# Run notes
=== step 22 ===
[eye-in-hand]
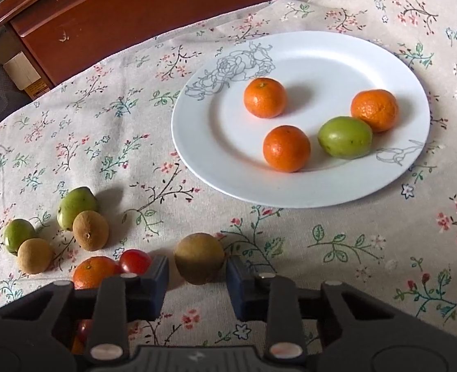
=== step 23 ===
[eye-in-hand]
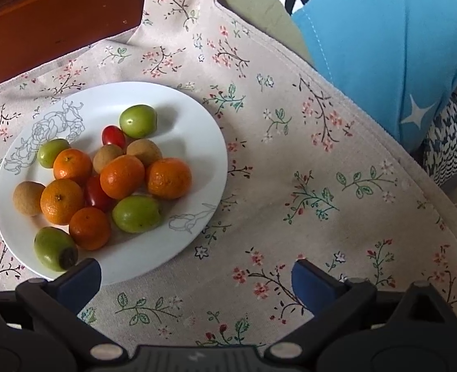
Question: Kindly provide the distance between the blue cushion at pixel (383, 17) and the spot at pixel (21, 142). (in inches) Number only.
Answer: 12.1

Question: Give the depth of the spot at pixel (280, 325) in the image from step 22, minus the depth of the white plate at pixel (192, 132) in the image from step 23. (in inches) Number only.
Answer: -7.6

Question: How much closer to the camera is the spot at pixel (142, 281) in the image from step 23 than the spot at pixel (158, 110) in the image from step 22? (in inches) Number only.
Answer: 3.4

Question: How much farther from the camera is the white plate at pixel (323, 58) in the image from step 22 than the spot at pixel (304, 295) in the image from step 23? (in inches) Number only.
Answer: 5.6

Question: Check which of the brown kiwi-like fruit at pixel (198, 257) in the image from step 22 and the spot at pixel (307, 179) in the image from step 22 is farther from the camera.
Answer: spot at pixel (307, 179) in the image from step 22

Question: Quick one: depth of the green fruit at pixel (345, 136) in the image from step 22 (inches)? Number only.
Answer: 6.9

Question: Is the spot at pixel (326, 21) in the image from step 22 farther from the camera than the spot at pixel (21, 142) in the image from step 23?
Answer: Yes.

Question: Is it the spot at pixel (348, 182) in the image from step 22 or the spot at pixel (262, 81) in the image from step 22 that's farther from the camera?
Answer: spot at pixel (262, 81) in the image from step 22

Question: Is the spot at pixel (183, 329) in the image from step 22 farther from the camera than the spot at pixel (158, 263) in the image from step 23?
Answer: No.

